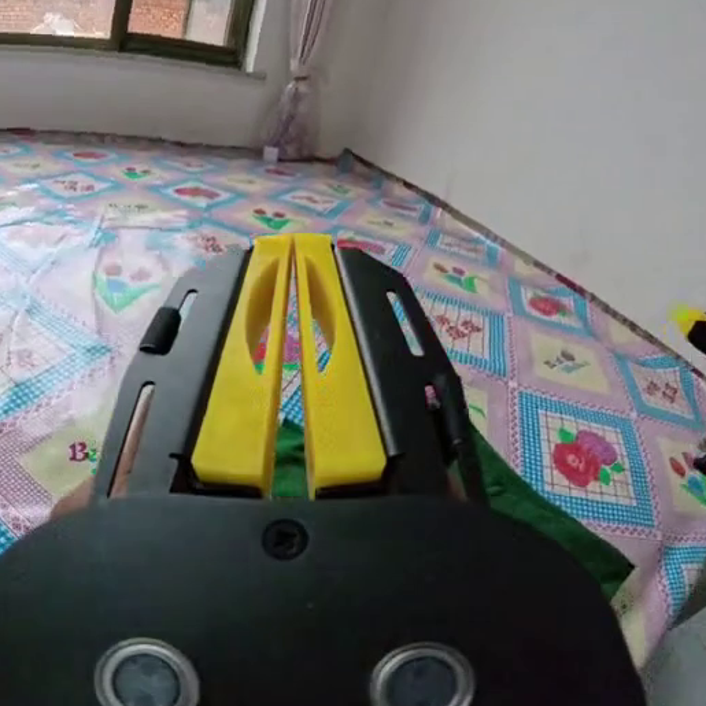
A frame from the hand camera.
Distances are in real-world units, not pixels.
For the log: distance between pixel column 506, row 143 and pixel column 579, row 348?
70.8 centimetres
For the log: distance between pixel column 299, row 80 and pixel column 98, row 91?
90.5 centimetres
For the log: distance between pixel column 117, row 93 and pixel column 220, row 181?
74.2 centimetres
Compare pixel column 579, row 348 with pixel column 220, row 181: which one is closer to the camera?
Pixel column 579, row 348
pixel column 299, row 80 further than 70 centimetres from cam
Yes
